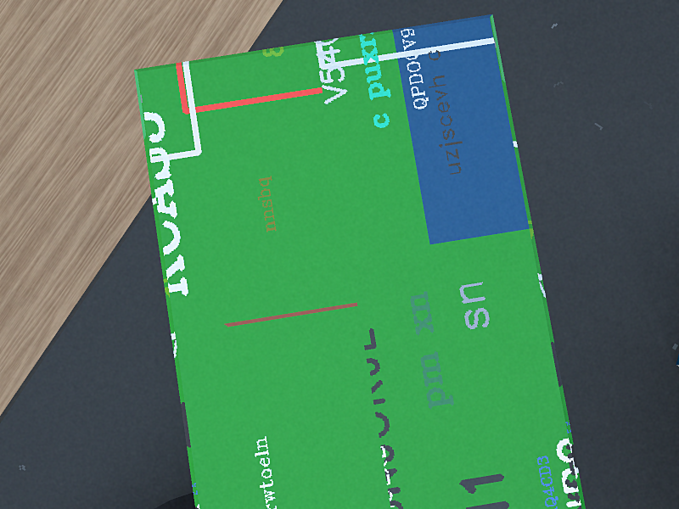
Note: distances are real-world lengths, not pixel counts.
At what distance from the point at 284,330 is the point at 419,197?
0.03 metres

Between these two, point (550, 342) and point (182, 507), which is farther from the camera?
point (182, 507)

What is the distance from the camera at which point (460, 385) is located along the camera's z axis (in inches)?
6.02

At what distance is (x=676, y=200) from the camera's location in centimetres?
31.9

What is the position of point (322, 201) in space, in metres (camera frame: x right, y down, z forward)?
(-0.003, -0.009, 0.156)

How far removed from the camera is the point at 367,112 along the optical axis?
158 millimetres

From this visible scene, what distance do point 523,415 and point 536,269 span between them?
0.02m

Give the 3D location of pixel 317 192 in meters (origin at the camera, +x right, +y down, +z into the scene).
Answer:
(-0.004, -0.011, 0.156)

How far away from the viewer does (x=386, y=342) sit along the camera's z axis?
154mm

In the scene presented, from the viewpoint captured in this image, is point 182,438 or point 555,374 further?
point 182,438

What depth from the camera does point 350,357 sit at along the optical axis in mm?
153

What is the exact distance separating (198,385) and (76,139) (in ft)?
3.52

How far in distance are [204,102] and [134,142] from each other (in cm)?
104.4

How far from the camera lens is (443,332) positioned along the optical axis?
0.505 ft

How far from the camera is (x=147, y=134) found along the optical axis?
0.517 ft

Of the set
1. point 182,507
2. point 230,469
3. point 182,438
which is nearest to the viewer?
point 230,469

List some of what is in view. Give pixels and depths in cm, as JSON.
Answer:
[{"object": "box", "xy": [356, 277], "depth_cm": 15.5}]

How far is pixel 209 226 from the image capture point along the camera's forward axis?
0.511 feet
